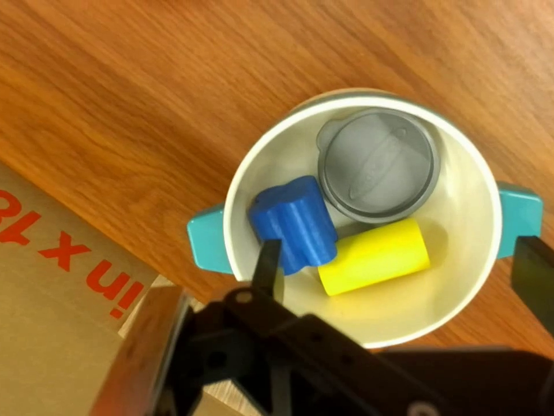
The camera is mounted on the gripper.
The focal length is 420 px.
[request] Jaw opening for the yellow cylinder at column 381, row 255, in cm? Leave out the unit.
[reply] 2.8
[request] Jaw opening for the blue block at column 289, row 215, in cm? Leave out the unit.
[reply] 3.8
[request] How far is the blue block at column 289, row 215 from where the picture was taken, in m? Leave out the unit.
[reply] 0.214
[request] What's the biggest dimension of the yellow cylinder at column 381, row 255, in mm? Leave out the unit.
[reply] 60
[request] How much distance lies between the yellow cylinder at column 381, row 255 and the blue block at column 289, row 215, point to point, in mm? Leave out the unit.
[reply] 56
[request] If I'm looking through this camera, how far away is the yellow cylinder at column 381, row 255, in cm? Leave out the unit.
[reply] 23.0
